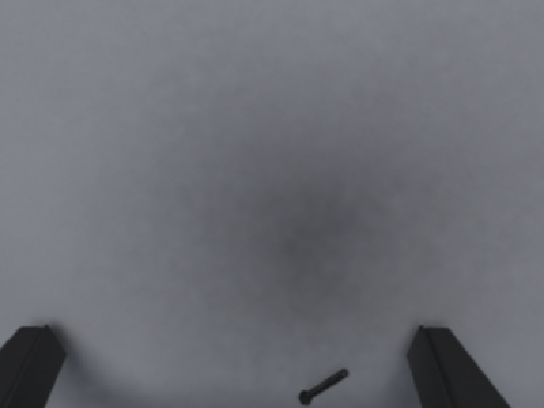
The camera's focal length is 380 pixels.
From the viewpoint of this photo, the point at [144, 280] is 9.8 centimeters away.
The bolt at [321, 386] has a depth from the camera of 13.6 centimeters.
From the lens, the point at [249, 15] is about 5.5 centimeters away.
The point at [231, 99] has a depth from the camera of 6.4 centimeters.
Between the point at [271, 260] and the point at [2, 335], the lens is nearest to the point at [271, 260].
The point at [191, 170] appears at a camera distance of 7.4 centimeters.
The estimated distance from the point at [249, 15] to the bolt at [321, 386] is 12.4 centimeters.
